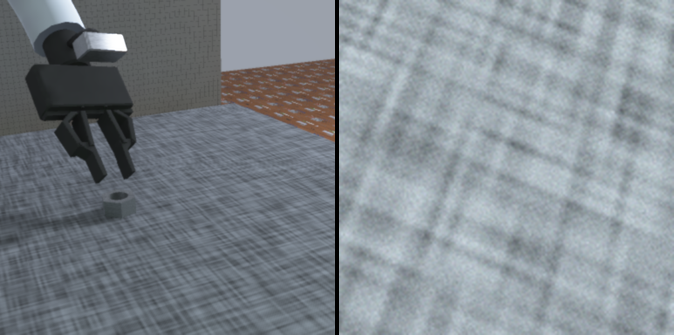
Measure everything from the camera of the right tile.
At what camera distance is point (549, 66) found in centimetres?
23.4

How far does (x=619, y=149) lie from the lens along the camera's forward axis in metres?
0.23

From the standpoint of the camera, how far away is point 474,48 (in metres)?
0.23

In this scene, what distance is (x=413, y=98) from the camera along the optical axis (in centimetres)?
21.5

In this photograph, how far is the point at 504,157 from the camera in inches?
8.49

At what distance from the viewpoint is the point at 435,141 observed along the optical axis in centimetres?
21.1

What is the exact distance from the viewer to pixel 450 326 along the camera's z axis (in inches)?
7.55
